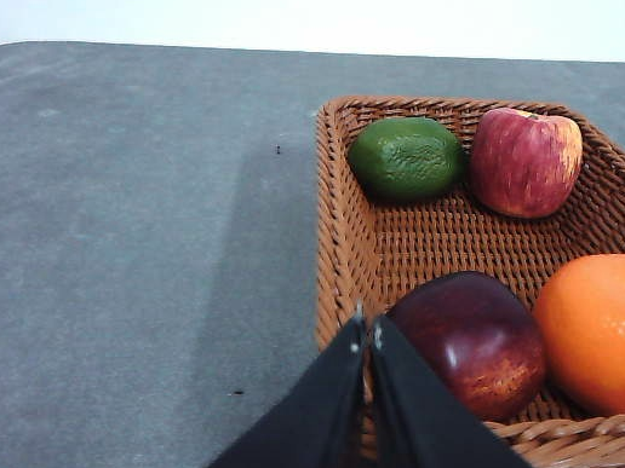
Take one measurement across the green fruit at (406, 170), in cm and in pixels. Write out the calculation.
Actual size ~ 5.6 cm
Opposite edges: (406, 117), (406, 201)
Apparent size = 201 - 117 = 84 px
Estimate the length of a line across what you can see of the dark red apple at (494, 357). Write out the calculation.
Actual size ~ 5.8 cm
Opposite edges: (431, 281), (530, 400)
Apparent size = sqrt((530 - 431)**2 + (400 - 281)**2) = 155 px
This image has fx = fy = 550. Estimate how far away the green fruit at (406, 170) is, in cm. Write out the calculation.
Depth = focal length * actual size / apparent size = 550 * 5.6 / 84 = 36.7 cm
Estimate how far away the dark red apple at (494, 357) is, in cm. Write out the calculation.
Depth = focal length * actual size / apparent size = 550 * 5.8 / 155 = 20.6 cm
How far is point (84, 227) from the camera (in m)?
0.359
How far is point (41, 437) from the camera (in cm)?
23.2
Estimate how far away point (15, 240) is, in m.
0.342
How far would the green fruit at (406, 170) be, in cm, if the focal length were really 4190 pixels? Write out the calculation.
Depth = focal length * actual size / apparent size = 4190 * 5.6 / 84 = 279.3 cm
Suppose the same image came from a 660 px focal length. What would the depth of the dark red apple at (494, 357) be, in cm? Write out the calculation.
Depth = focal length * actual size / apparent size = 660 * 5.8 / 155 = 24.7 cm
